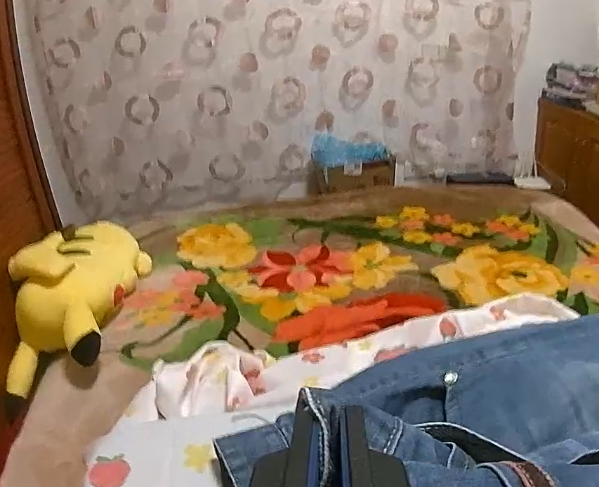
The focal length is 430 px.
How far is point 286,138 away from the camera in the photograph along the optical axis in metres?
1.99

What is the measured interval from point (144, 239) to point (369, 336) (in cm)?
73.0

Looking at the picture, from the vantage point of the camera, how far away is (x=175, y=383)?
1.839 ft

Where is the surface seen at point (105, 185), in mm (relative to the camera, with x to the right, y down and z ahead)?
(-954, -315, 1997)

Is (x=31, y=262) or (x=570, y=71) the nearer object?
(x=31, y=262)

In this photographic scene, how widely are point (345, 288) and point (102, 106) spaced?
155.2cm

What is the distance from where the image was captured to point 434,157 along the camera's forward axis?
2.06 metres

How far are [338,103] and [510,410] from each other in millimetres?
1863

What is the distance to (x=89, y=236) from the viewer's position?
0.97 m

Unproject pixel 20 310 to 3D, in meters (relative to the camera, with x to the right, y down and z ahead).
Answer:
(-0.568, 0.111, 0.745)

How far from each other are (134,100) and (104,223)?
1.02 m

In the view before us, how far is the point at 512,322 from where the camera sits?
2.135 ft

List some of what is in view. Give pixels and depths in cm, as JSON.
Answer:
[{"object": "yellow Pikachu plush", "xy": [74, 284], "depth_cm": 76.6}]

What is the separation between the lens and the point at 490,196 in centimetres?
134.9

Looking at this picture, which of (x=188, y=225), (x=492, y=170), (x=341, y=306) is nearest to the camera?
(x=341, y=306)

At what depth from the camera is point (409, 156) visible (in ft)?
6.76

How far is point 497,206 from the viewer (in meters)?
1.29

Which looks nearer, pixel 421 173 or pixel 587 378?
pixel 587 378
